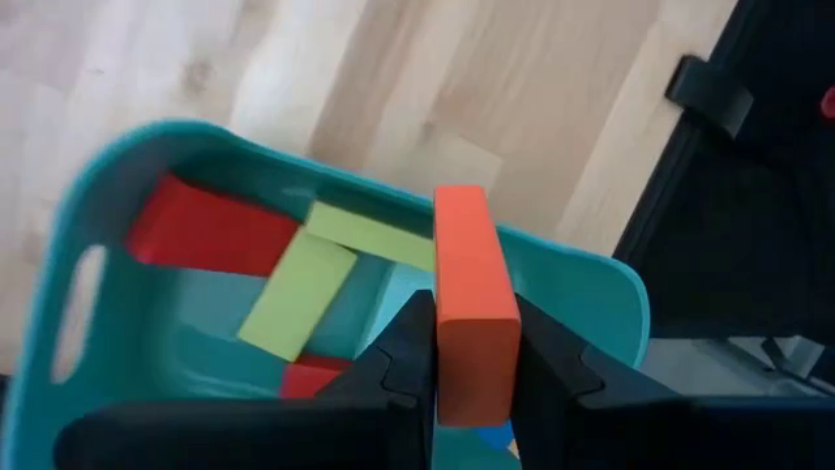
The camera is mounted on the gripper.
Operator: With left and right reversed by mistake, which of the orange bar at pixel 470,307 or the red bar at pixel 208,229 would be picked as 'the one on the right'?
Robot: the red bar
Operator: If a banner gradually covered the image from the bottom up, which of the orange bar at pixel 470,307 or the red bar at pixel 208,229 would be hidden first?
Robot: the orange bar
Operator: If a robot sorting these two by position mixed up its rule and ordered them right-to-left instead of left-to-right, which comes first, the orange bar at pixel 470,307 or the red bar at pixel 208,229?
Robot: the orange bar
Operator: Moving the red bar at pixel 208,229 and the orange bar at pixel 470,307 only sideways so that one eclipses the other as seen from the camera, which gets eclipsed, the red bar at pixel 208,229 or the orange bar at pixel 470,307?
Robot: the red bar
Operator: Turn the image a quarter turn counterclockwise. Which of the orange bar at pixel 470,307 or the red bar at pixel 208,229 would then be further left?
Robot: the red bar
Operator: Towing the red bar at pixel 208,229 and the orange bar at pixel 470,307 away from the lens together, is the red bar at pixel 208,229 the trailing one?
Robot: no
